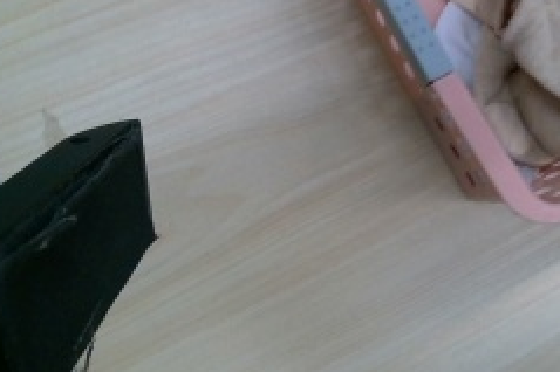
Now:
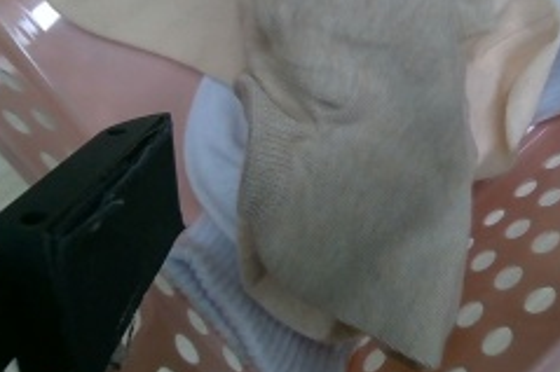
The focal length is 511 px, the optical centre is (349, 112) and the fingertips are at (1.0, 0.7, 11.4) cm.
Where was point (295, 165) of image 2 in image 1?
[543, 15]
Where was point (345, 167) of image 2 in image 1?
out of view
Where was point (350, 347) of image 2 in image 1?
[539, 163]
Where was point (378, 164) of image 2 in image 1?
out of view
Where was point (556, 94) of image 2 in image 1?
out of view
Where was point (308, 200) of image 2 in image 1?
[549, 32]
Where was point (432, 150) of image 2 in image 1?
out of view
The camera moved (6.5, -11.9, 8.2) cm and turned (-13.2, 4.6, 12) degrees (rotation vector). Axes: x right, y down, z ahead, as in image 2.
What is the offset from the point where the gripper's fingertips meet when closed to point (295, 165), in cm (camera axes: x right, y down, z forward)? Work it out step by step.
In image 1: (543, 15)
Lens distortion: small
Corrected for the turn = (543, 15) rotated by (13.2, -4.6, -12) degrees = (473, -147)
Parallax in y = -147 − 165 = -312 px
Pixels from centre = -147 − 112 = -259 px
Depth = (focal length × move down − pixels from centre × move ahead) ÷ parallax = (511 × (-11.9) − (-259) × 8.2) ÷ (-312) = (-6080.9 − (-2123.8)) ÷ (-312) = -3957.1 ÷ (-312) = 12.7 cm
Right of the camera = (x − centre x) × depth ÷ focal length = (295 − 349) × 12.7 ÷ 511 = -1.3 cm
Down from the camera = (y − centre y) × depth ÷ focal length = (165 − 112) × 12.7 ÷ 511 = 1.3 cm
Offset = (right, down, depth) − fingertips = (-1.3, 1.3, 12.7) − (1.0, 0.7, 11.4) = (-2.3, 0.6, 1.3) cm
Would the fingertips close on that exact spot? maybe
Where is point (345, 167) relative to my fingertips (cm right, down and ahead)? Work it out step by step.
In image 1: out of view, so can't triangulate
Estimated depth ≈ 12.7 cm
Right of the camera = (x − centre x) × depth ÷ focal length = (345 − 349) × 12.7 ÷ 511 = -0.1 cm
Down from the camera = (y − centre y) × depth ÷ focal length = (167 − 112) × 12.7 ÷ 511 = 1.4 cm
Offset = (right, down, depth) − fingertips = (-0.1, 1.4, 12.7) − (1.0, 0.7, 11.4) = (-1.1, 0.7, 1.3) cm
Would the fingertips close on that exact spot? maybe
